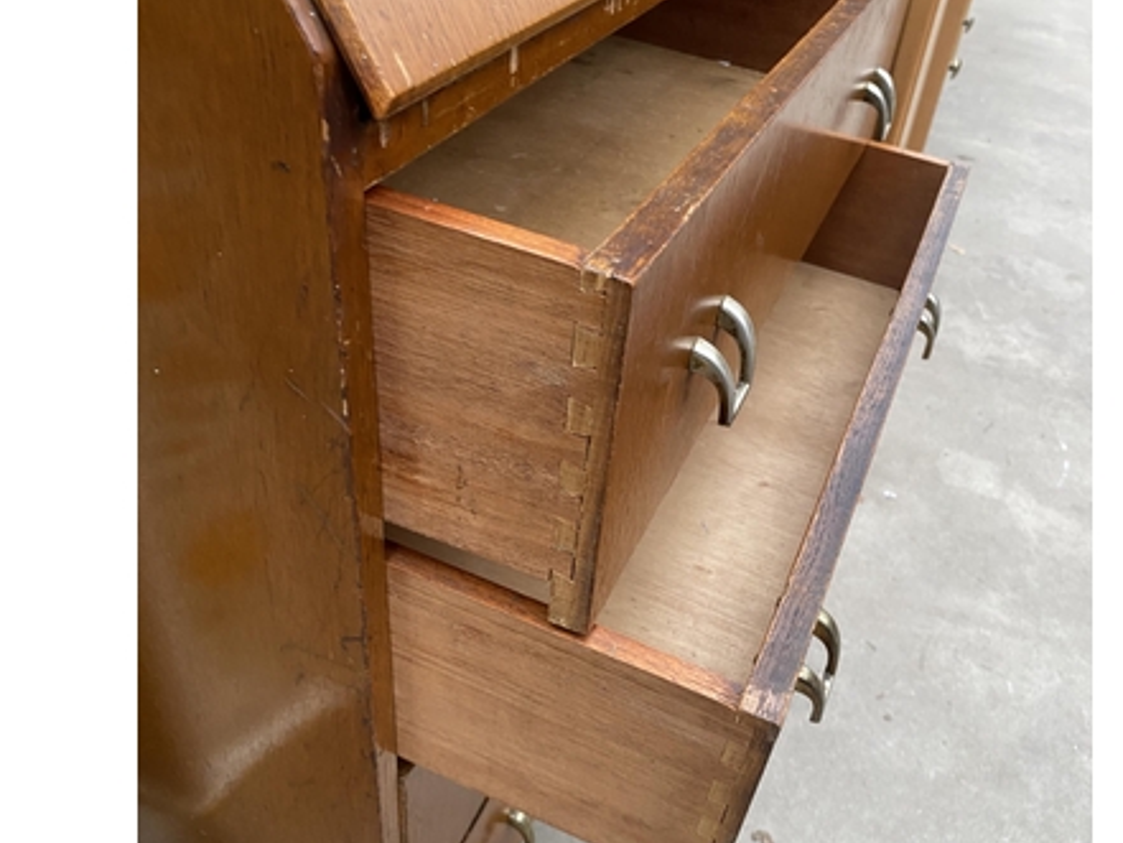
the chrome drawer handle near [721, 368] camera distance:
31.5 inches
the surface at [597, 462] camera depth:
28.2 inches
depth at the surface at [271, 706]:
36.0 inches
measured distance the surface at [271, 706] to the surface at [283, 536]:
6.5 inches
